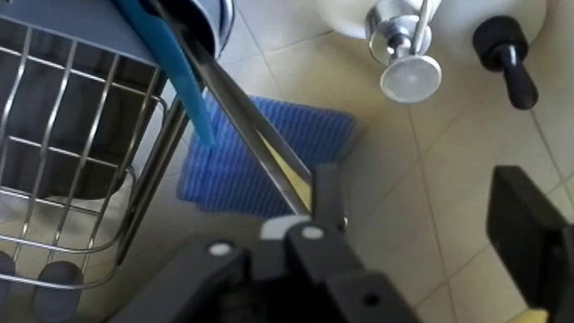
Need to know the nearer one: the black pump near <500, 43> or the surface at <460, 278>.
the black pump near <500, 43>
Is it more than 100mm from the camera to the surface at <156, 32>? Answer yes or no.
yes
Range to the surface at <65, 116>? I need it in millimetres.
489mm
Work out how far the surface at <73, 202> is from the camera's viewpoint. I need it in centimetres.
58.4cm
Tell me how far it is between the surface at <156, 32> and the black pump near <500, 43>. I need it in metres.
0.184m
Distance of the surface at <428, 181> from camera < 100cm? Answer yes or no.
yes
